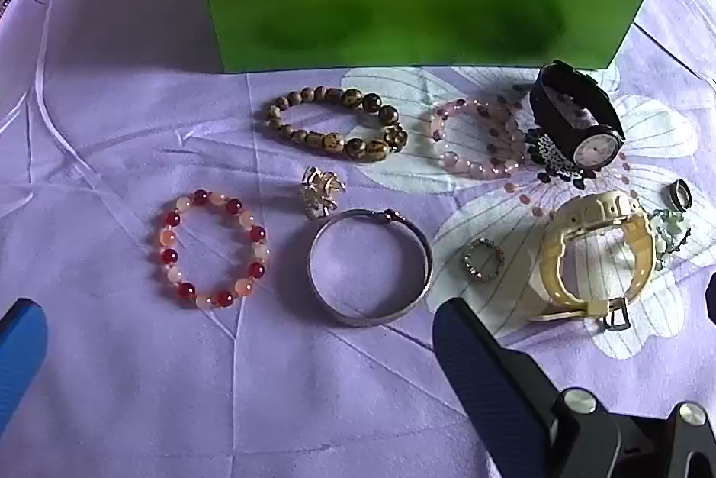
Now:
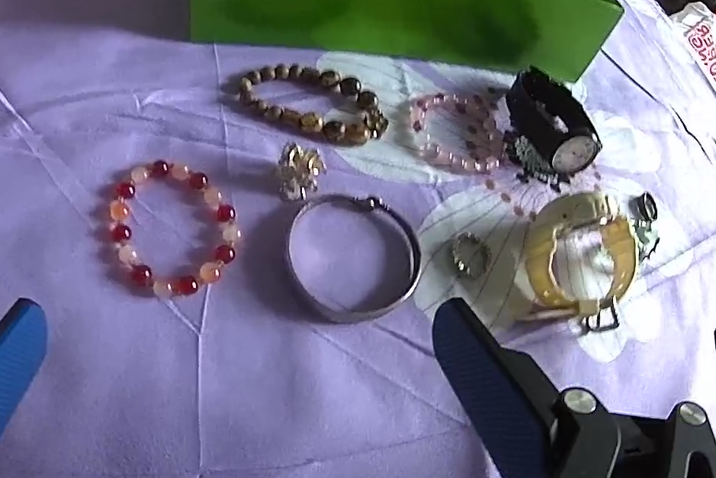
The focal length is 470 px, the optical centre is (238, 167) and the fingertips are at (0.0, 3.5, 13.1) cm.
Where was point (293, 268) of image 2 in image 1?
[313, 281]
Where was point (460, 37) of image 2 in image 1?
[485, 36]
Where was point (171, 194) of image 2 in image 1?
[212, 219]
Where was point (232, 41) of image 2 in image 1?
[262, 68]
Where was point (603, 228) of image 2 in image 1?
[621, 226]
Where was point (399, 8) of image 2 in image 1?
[422, 16]
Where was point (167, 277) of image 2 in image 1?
[207, 292]
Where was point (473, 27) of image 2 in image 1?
[497, 26]
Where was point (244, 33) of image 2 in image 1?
[274, 57]
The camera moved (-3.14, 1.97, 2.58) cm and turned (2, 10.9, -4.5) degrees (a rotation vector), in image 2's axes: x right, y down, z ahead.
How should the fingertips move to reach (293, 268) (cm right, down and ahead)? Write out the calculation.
Same point in image 1: (313, 281)
Lens distortion: small
Corrected for the turn = (313, 281) rotated by (-2, -10.9, 4.5) degrees = (214, 299)
Shift in x = 214 - 293 = -79 px
Pixels from centre = 214 - 238 = -24 px
Depth = (focal length · move right - pixels from centre · move ahead) / shift = (470 · (-3.14) - (-24) · 2.58) / (-79) = (-1475.8 - (-61.92)) / (-79) = -1413.88 / (-79) = 17.9 cm
Right of the camera ≈ 2.2 cm
Down from the camera ≈ 4.0 cm
From the fingertips = (right, down, depth) - fingertips = (2.2, 4.0, 17.9) - (0.0, 3.5, 13.1) = (2.2, 0.5, 4.8) cm
Is that point where the fingertips would close? no
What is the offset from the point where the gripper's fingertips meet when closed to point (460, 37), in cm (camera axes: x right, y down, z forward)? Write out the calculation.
Same point in image 1: (485, 36)
Lens distortion: significant, but it mostly cancels in the depth
Corrected for the turn = (485, 36) rotated by (-2, -10.9, 4.5) degrees = (387, 78)
Shift in x = 387 - 460 = -73 px
Pixels from centre = 387 - 238 = 149 px
Depth = (focal length · move right - pixels from centre · move ahead) / shift = (470 · (-3.14) - 149 · 2.58) / (-73) = (-1475.8 - 384.42) / (-73) = -1860.22 / (-73) = 25.5 cm
Right of the camera ≈ 13.5 cm
Down from the camera ≈ -7.9 cm
From the fingertips = (right, down, depth) - fingertips = (13.5, -7.9, 25.5) - (0.0, 3.5, 13.1) = (13.5, -11.4, 12.4) cm
Is that point where the fingertips would close? no
